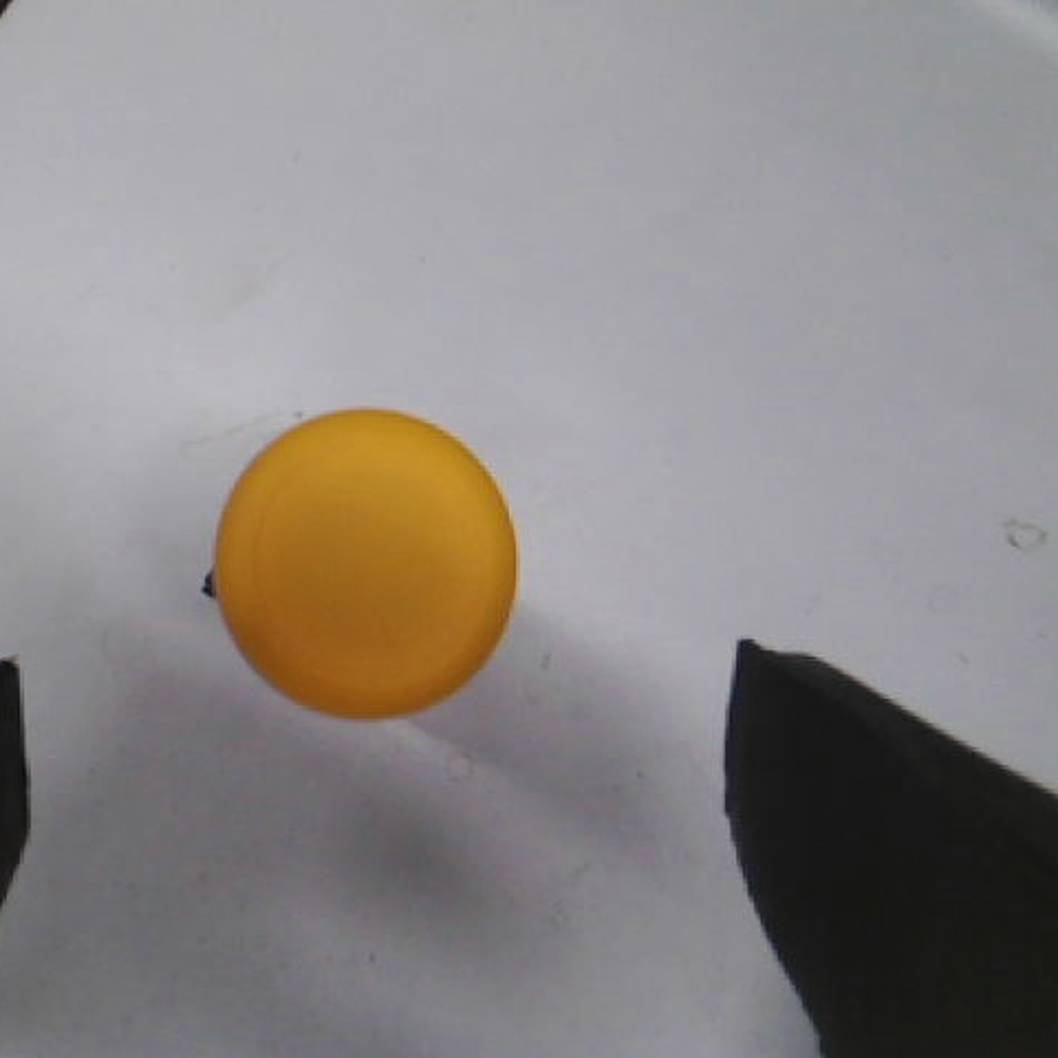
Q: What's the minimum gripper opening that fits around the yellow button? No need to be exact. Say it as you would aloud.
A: Four centimetres
